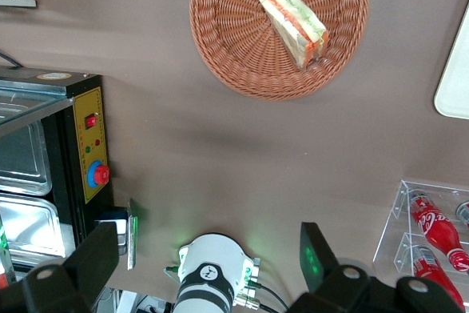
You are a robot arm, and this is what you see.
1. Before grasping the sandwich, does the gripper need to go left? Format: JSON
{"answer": false}
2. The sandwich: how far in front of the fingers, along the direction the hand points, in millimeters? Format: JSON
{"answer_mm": 323}
